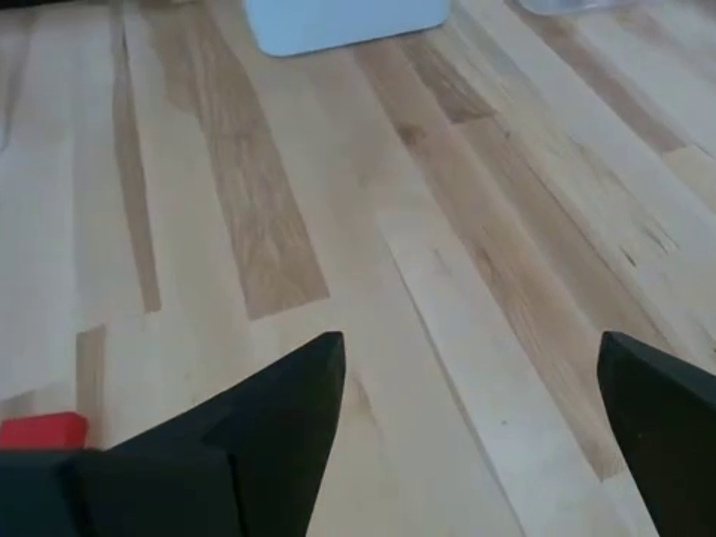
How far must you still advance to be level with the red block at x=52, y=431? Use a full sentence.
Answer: The approach-axis offset between the TCP and the red block at x=52, y=431 is 0.084 meters.
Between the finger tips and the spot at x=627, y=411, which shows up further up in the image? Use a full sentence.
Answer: In the image, the finger tips appear further up.
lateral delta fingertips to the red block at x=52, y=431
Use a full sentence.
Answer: The lateral shift required before the jaws line up with the red block at x=52, y=431 is 0.183 meters left.
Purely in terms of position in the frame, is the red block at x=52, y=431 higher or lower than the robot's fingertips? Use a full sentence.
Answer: The red block at x=52, y=431 is lower in the frame.
